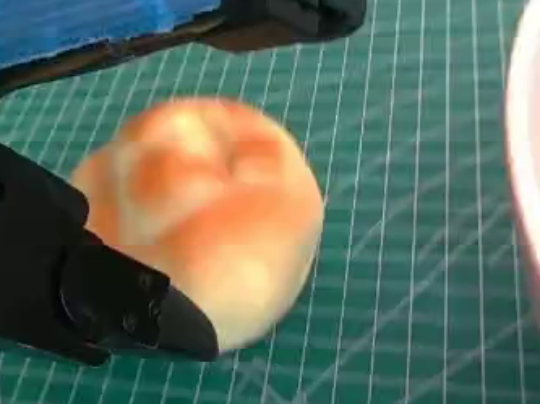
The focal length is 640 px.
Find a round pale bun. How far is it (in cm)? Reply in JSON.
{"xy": [197, 216], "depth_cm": 16.4}
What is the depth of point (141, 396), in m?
0.186
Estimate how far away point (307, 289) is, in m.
0.196
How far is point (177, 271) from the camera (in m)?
0.160
